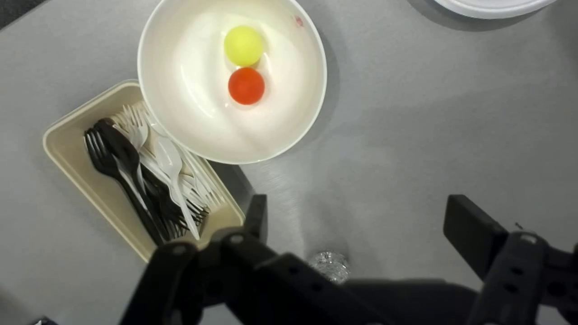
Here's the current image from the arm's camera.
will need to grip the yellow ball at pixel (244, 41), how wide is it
3.9 cm
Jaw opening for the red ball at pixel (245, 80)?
3.9 cm
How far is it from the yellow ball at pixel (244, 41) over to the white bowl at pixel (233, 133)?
10.2 cm
